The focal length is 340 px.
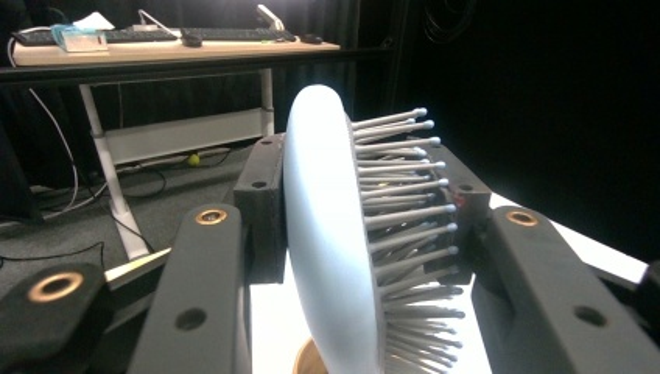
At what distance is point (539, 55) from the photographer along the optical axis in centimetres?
105.4

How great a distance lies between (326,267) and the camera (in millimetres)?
74

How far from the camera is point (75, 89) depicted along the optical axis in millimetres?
1235

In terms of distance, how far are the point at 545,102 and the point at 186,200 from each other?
155.4cm

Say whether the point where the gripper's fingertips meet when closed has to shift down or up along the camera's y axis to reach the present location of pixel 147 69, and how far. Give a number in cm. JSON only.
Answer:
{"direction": "up", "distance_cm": 30.1}

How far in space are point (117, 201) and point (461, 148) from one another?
146.7 centimetres

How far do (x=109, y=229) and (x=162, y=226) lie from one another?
0.212 metres

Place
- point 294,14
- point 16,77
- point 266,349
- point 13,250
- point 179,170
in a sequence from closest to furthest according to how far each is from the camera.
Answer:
point 266,349, point 16,77, point 13,250, point 294,14, point 179,170

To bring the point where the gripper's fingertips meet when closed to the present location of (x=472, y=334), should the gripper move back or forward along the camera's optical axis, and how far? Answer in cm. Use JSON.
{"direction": "forward", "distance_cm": 19.3}

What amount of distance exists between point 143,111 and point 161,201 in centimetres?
43.0

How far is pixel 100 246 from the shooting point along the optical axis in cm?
134.3

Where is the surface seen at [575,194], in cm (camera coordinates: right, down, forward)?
(77.2, 2.0, 106.0)

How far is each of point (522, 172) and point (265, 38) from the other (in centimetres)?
109.4

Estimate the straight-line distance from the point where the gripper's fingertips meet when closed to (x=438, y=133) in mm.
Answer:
1423

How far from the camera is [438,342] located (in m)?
0.091

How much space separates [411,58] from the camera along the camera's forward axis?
4.575 feet

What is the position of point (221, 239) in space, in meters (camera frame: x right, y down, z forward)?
(-0.023, 0.011, 0.070)

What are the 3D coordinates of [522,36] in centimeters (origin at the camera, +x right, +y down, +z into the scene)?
(61.9, -48.9, 108.5)

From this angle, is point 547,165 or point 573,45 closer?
point 573,45

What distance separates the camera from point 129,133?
4.628 feet

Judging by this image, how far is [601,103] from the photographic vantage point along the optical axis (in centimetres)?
95.1

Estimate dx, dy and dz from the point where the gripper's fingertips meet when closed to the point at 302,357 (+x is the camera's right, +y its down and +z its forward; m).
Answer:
(-0.021, 0.102, 0.085)

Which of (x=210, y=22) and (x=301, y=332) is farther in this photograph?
(x=210, y=22)

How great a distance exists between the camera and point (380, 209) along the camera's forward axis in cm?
9.4

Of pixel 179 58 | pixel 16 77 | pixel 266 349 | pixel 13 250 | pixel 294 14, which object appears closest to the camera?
pixel 266 349

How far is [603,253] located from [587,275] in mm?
452

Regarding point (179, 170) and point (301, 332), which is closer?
point (301, 332)
